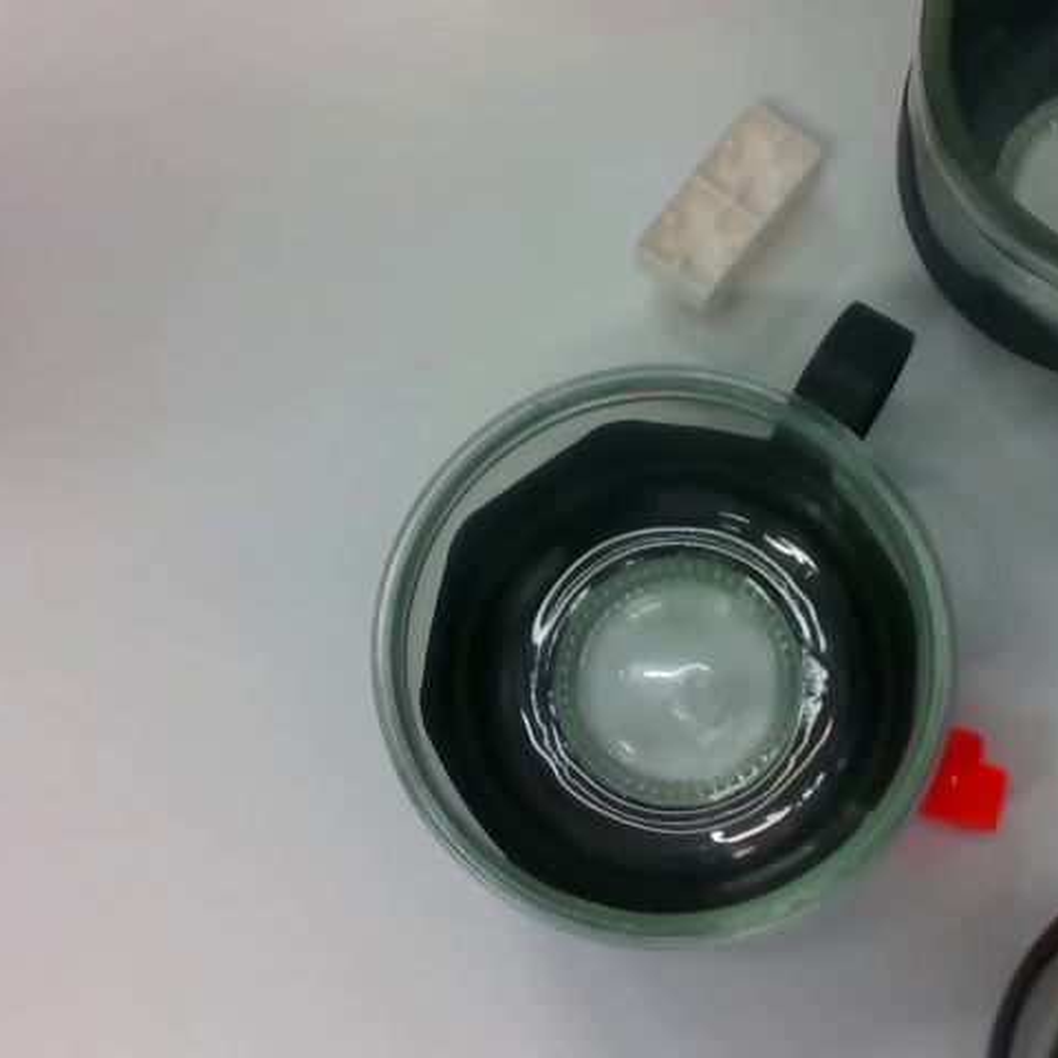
What width must the gripper clear to close on the white block at [726, 206]? Answer in a sentence. The width across the white block at [726, 206] works out to 0.02 m.
How long is the white block at [726, 206], measured along its longest visible side? Answer in a sentence. Based on the photo, the length of the white block at [726, 206] is estimated at 0.04 m.
Estimate how far the small red block at [966, 783] lies from the white block at [726, 206] in the physical scene. Answer in a sentence. The small red block at [966, 783] lies at a distance from the white block at [726, 206] of about 0.10 m.
